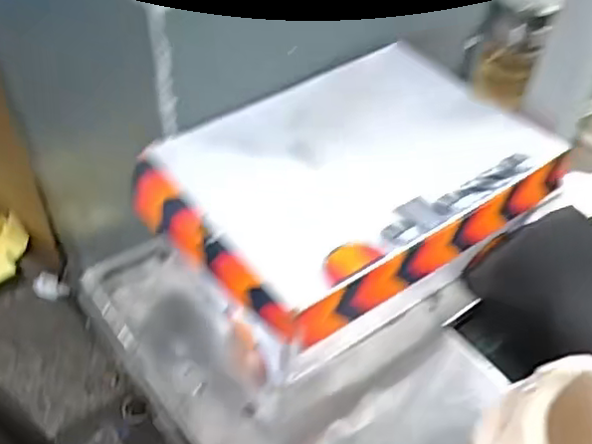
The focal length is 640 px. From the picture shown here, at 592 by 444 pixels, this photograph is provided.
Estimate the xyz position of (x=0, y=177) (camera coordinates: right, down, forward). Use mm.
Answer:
(-687, -103, 1466)

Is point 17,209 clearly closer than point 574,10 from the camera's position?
No

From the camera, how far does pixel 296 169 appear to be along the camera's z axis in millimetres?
543

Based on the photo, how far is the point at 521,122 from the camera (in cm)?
58.2

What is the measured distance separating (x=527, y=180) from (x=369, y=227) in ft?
0.500

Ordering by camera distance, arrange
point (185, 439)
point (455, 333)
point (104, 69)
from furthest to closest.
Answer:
1. point (104, 69)
2. point (455, 333)
3. point (185, 439)

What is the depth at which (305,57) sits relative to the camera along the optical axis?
633 mm

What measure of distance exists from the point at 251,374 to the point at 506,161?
283 millimetres

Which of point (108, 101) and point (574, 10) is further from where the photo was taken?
point (108, 101)

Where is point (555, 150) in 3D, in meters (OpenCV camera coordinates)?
(0.224, -0.061, 0.553)

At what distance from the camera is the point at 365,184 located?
530 millimetres

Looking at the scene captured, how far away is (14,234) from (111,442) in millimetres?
565

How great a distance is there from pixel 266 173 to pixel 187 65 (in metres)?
0.131

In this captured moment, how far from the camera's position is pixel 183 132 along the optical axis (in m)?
0.563

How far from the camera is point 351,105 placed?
60.2cm

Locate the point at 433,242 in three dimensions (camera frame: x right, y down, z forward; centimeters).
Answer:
(10.7, 1.6, 49.6)

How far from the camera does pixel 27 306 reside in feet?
4.679

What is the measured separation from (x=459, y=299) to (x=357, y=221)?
0.162m

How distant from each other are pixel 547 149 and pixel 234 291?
0.981 ft

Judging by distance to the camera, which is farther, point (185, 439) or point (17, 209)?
point (17, 209)

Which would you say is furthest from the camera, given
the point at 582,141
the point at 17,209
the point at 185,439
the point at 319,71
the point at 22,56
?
the point at 17,209

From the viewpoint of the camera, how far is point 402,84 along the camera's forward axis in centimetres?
62.0

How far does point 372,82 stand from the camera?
62.1 cm
